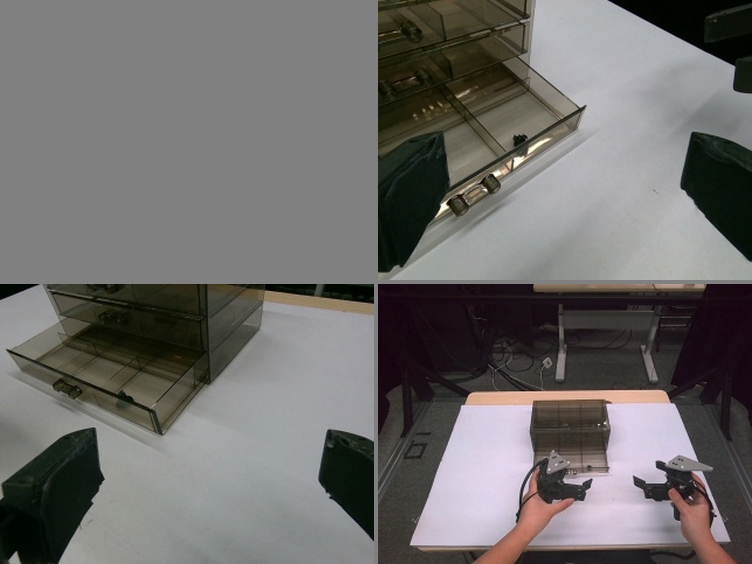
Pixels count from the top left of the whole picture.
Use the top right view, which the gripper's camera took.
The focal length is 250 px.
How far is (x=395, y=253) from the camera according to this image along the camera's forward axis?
61 millimetres

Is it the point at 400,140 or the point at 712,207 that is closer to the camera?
the point at 712,207

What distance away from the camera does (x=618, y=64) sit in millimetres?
329

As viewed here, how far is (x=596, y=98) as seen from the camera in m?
0.276

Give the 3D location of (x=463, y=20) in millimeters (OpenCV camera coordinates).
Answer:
(-71, -84, 172)

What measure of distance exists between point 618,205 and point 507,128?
0.114 meters

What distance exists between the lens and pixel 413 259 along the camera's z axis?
14.6 centimetres

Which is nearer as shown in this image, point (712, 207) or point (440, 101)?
point (712, 207)

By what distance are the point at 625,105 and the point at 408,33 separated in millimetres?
208

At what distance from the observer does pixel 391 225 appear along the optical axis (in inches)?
2.32

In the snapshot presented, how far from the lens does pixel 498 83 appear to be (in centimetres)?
25.9

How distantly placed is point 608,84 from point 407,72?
0.206 m

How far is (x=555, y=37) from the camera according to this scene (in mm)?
343

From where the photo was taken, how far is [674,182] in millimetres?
223

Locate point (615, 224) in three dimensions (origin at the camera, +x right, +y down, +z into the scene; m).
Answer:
(0.037, 0.062, 0.187)

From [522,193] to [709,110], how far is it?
0.239 m
